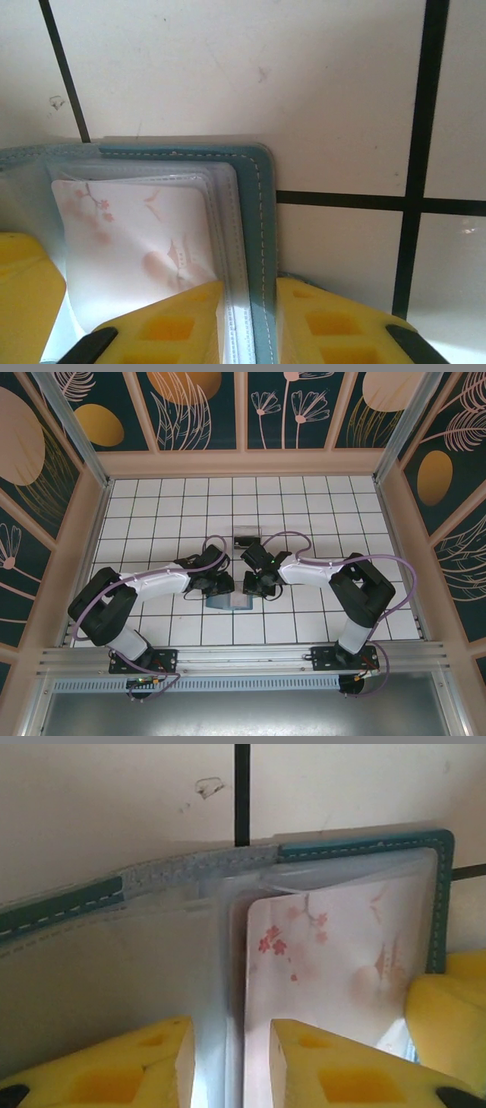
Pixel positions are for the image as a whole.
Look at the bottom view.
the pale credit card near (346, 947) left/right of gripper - right
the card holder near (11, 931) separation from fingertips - 1.9 inches
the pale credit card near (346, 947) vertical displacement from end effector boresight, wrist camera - 0.2 inches up
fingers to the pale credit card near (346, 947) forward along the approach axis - 1.0 inches
